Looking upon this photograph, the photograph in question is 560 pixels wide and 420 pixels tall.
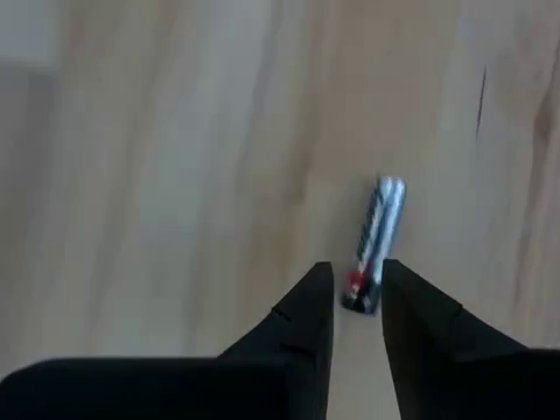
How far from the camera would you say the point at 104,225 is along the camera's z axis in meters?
0.14

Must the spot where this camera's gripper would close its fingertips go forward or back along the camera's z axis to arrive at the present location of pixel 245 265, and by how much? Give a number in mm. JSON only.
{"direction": "forward", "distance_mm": 36}

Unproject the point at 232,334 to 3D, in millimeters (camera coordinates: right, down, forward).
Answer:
(-17, 47, 144)

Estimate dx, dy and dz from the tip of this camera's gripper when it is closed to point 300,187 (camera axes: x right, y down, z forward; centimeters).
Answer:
(-1.1, -2.8, 3.6)

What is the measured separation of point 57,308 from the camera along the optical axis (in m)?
0.14

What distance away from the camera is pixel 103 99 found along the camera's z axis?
142mm

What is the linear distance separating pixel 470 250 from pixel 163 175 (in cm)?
12.1

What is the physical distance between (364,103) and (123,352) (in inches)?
5.10

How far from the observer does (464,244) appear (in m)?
0.14

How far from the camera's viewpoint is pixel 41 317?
143mm

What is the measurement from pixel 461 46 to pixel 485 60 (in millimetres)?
11

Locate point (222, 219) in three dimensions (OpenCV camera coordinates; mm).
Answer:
(-21, 4, 144)

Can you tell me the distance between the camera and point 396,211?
13.8 centimetres

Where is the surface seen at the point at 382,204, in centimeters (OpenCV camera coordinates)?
(3.8, -0.2, 13.9)

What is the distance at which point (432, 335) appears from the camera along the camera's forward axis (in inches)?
2.48

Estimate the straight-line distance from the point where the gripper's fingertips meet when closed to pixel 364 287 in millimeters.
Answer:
34

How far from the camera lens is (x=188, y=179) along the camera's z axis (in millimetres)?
143

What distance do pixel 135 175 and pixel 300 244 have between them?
6.5 centimetres

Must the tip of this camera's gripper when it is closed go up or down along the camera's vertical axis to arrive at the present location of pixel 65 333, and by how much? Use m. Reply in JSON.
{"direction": "down", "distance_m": 0.025}

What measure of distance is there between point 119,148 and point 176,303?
60 mm

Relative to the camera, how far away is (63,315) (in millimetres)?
143

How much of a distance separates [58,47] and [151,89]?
0.04 m
